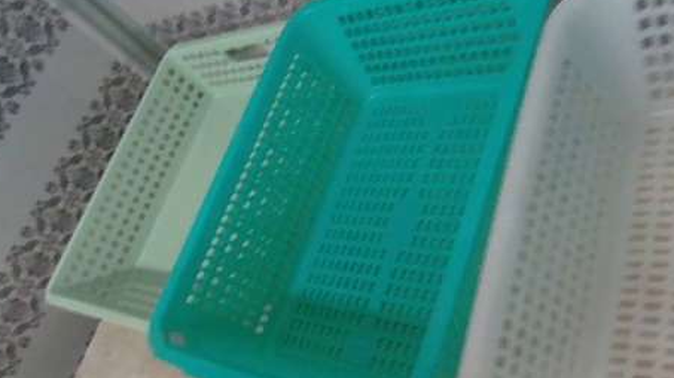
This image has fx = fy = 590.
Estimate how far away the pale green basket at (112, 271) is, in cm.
65.2
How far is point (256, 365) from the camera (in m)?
0.442
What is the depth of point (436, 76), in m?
0.538
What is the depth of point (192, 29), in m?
0.706
